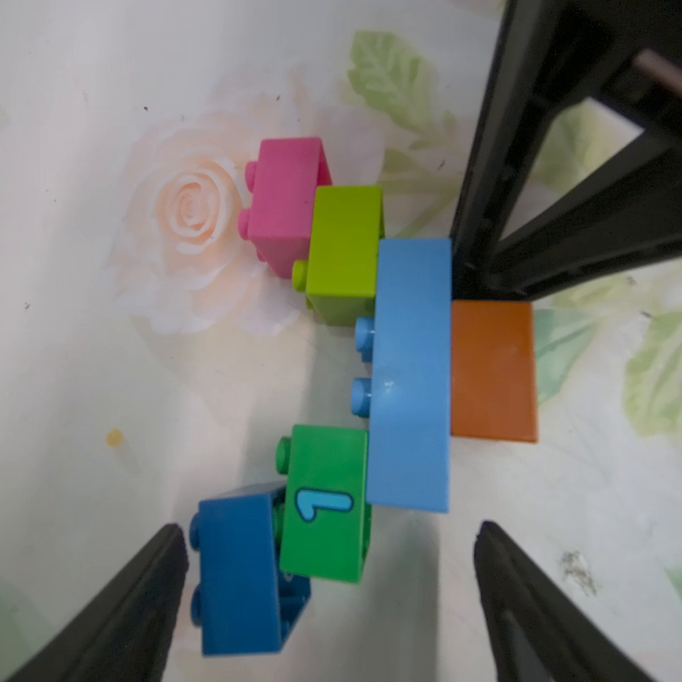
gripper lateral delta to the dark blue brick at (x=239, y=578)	24 mm left.
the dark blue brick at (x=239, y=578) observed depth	94 mm.
